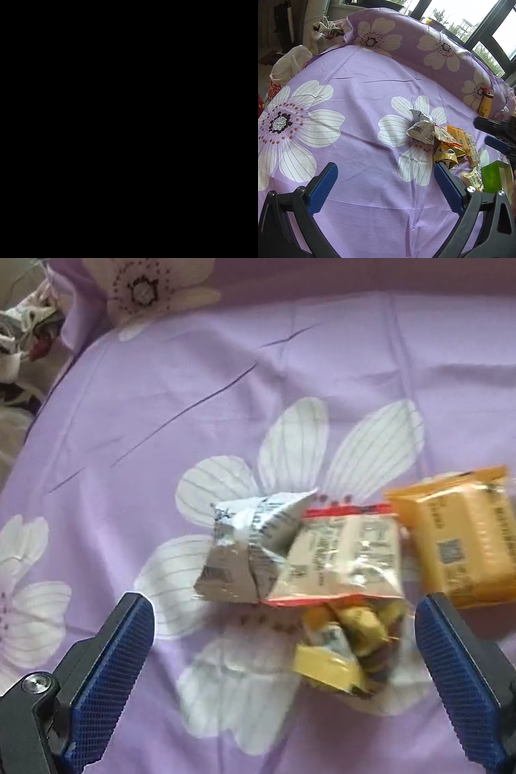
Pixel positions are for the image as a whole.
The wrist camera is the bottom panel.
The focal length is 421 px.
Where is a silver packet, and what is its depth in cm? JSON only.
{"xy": [252, 556], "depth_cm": 24.8}
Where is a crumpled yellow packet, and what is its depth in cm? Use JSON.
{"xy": [345, 651], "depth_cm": 19.6}
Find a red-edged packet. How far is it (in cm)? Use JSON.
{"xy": [345, 559], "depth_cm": 23.0}
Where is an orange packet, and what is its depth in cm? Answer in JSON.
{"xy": [467, 542], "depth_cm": 22.2}
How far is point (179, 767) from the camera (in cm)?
22.3
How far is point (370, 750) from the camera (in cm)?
20.5
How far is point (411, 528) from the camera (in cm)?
24.7
